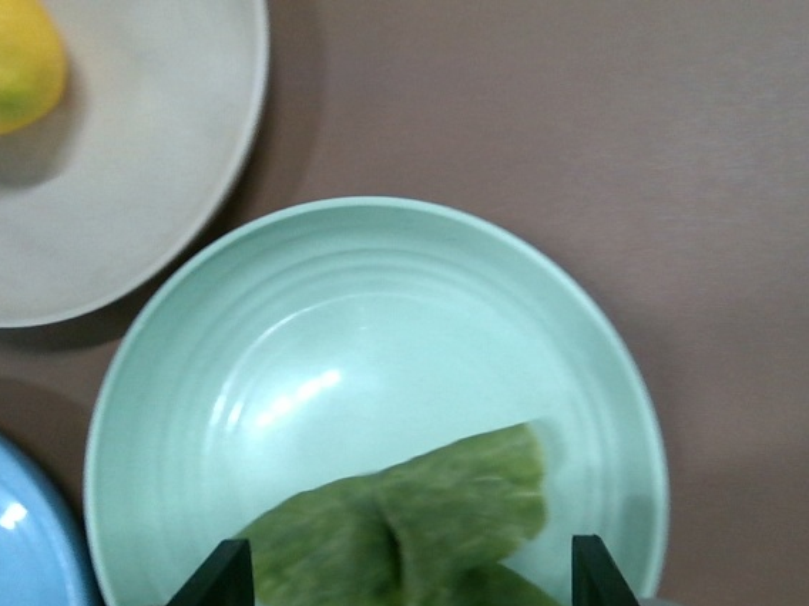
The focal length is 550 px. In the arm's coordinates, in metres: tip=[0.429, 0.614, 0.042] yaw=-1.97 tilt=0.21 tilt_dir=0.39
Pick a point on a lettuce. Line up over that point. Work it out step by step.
Lettuce: at (419, 555)
Spot straight below the gripper: (421, 530)
Gap right in the picture ~ 0.000 m
Gap up in the picture ~ -0.007 m
Picture right, in the arm's axes = (cos(yaw), sin(yaw)) = (cos(-1.97), sin(-1.97)) = (-0.389, -0.921)
Picture up, in the arm's axes = (-sin(yaw), cos(yaw)) = (0.921, -0.389)
Move = gap right * picture right + gap up * picture up = 0.000 * (-0.389, -0.921) + (-0.007) * (0.921, -0.389) = (-0.006, 0.003) m
Goal = tip + move = (0.429, 0.614) + (-0.006, 0.003) = (0.423, 0.617) m
Length of the move = sqrt((-0.006)**2 + 0.003**2) = 0.007 m
Already lined up (within 0.02 m)? 0.007 < 0.02, so yes
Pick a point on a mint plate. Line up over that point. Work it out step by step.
Mint plate: at (346, 329)
Spot straight below the gripper: (421, 530)
Gap right in the picture ~ -0.030 m
Gap up in the picture ~ 0.066 m
Picture right, in the arm's axes = (cos(yaw), sin(yaw)) = (cos(-1.97), sin(-1.97)) = (-0.389, -0.921)
Picture up, in the arm's axes = (-sin(yaw), cos(yaw)) = (0.921, -0.389)
Move = gap right * picture right + gap up * picture up = -0.030 * (-0.389, -0.921) + 0.066 * (0.921, -0.389) = (0.072, 0.002) m
Goal = tip + move = (0.429, 0.614) + (0.072, 0.002) = (0.501, 0.616) m
Length of the move = sqrt(0.072**2 + 0.002**2) = 0.072 m
Already lined up (within 0.02 m)? 0.072 >= 0.02, so no
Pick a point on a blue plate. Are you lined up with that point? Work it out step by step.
Blue plate: at (27, 569)
Spot straight below the gripper: (421, 530)
Gap right in the picture ~ -0.155 m
Gap up in the picture ~ -0.023 m
Picture right, in the arm's axes = (cos(yaw), sin(yaw)) = (cos(-1.97), sin(-1.97)) = (-0.389, -0.921)
Picture up, in the arm's axes = (-sin(yaw), cos(yaw)) = (0.921, -0.389)
Move = gap right * picture right + gap up * picture up = -0.155 * (-0.389, -0.921) + (-0.023) * (0.921, -0.389) = (0.039, 0.152) m
Goal = tip + move = (0.429, 0.614) + (0.039, 0.152) = (0.468, 0.766) m
Length of the move = sqrt(0.039**2 + 0.152**2) = 0.157 m
Lined up (within 0.02 m)? 0.157 >= 0.02, so no
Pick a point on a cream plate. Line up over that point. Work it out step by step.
Cream plate: at (145, 171)
Spot straight below the gripper: (421, 530)
Gap right in the picture ~ -0.110 m
Gap up in the picture ~ 0.129 m
Picture right, in the arm's axes = (cos(yaw), sin(yaw)) = (cos(-1.97), sin(-1.97)) = (-0.389, -0.921)
Picture up, in the arm's axes = (-sin(yaw), cos(yaw)) = (0.921, -0.389)
Move = gap right * picture right + gap up * picture up = -0.110 * (-0.389, -0.921) + 0.129 * (0.921, -0.389) = (0.162, 0.051) m
Goal = tip + move = (0.429, 0.614) + (0.162, 0.051) = (0.591, 0.665) m
Length of the move = sqrt(0.162**2 + 0.051**2) = 0.170 m
Already lined up (within 0.02 m)? 0.170 >= 0.02, so no
